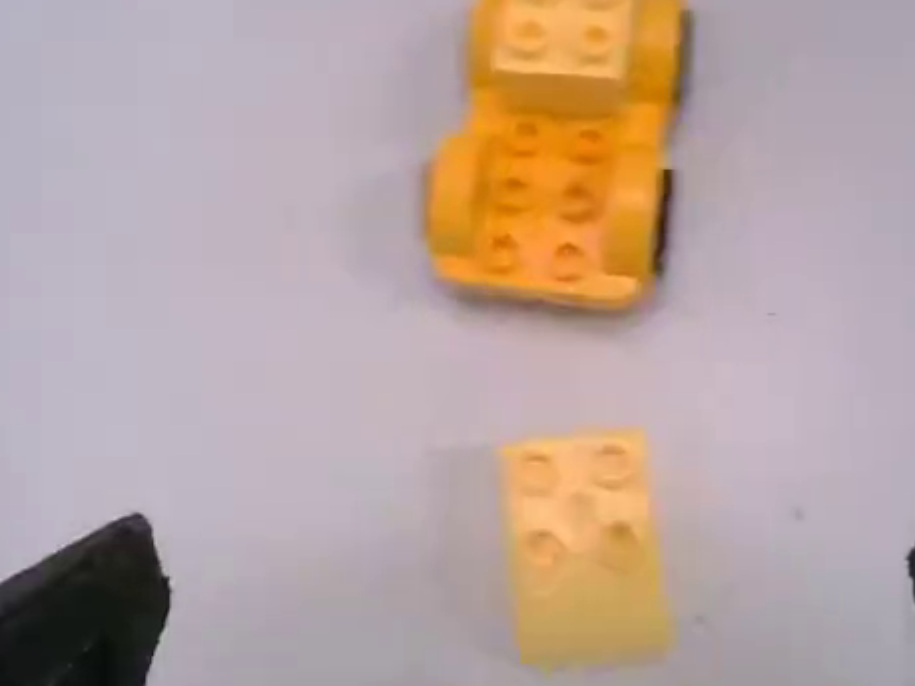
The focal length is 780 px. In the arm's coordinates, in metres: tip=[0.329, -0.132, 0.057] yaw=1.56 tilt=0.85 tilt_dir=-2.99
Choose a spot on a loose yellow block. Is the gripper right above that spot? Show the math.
Loose yellow block: pixel (591, 605)
Going straight down, the gripper lands at: (604, 566)
Offset right in the image ≈ -0.003 m
Offset up in the image ≈ -0.008 m
Image right, in the arm's axes = (cos(yaw), sin(yaw)) = (cos(1.56), sin(1.56)) = (0.011, 1.000)
Image up, in the arm's axes = (-sin(yaw), cos(yaw)) = (-1.000, 0.011)
Move = offset right × image right + offset up × image up = -0.003 × (0.011, 1.000) + (-0.008) × (-1.000, 0.011) = (0.008, -0.003) m
New position = tip + move = (0.329, -0.132) + (0.008, -0.003) = (0.337, -0.135) m
Length of the move = √(0.008² + (-0.003)²) = 0.009 m
Lined up (within 0.02 m)? 0.009 < 0.02, so yes
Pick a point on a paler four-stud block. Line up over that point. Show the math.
Paler four-stud block: pixel (567, 36)
Going straight down, the gripper lands at: (604, 566)
Offset right in the image ≈ -0.002 m
Offset up in the image ≈ 0.118 m
Image right, in the arm's axes = (cos(yaw), sin(yaw)) = (cos(1.56), sin(1.56)) = (0.011, 1.000)
Image up, in the arm's axes = (-sin(yaw), cos(yaw)) = (-1.000, 0.011)
Move = offset right × image right + offset up × image up = -0.002 × (0.011, 1.000) + 0.118 × (-1.000, 0.011) = (-0.118, -0.001) m
New position = tip + move = (0.329, -0.132) + (-0.118, -0.001) = (0.211, -0.133) m
Length of the move = √((-0.118)² + (-0.001)²) = 0.118 m
Already lined up (within 0.02 m)? 0.118 ≥ 0.02, so no
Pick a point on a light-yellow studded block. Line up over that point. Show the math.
Light-yellow studded block: pixel (565, 78)
Going straight down, the gripper lands at: (604, 566)
Offset right in the image ≈ -0.003 m
Offset up in the image ≈ 0.107 m
Image right, in the arm's axes = (cos(yaw), sin(yaw)) = (cos(1.56), sin(1.56)) = (0.011, 1.000)
Image up, in the arm's axes = (-sin(yaw), cos(yaw)) = (-1.000, 0.011)
Move = offset right × image right + offset up × image up = -0.003 × (0.011, 1.000) + 0.107 × (-1.000, 0.011) = (-0.107, -0.002) m
New position = tip + move = (0.329, -0.132) + (-0.107, -0.002) = (0.222, -0.134) m
Length of the move = √((-0.107)² + (-0.002)²) = 0.107 m
Already lined up (within 0.02 m)? 0.107 ≥ 0.02, so no
